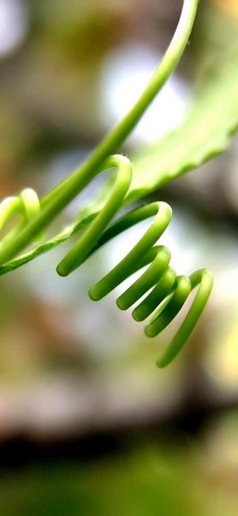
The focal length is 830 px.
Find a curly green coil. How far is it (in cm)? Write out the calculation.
Position in the image: (135, 260)
Endpoints: (105, 163), (185, 341)
Span in the image = sqrt((185 - 105)**2 + (341 - 163)**2) = 195 px
Actual span ~ 2.4 cm
Depth = focal length * actual span / span in the image = 830 * 2.4 / 195 = 10.2 cm
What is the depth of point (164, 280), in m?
0.102
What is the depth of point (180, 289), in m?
0.103
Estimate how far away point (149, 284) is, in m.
0.102
